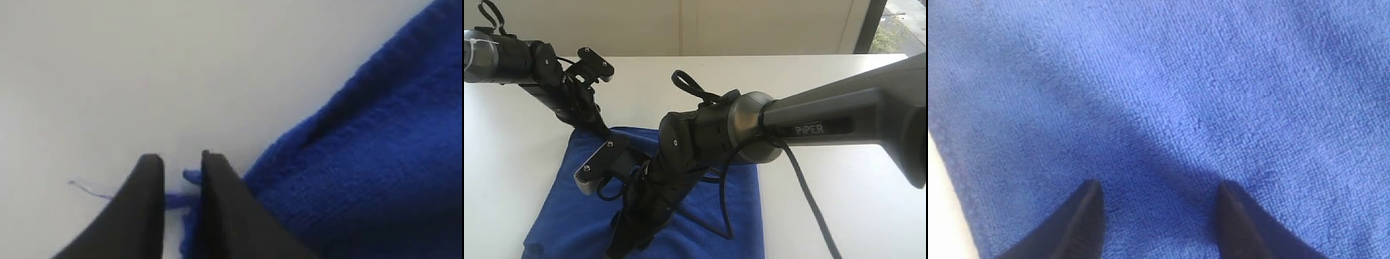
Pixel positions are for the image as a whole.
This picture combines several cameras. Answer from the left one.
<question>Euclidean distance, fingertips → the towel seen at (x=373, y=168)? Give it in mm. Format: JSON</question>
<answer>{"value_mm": 49}</answer>
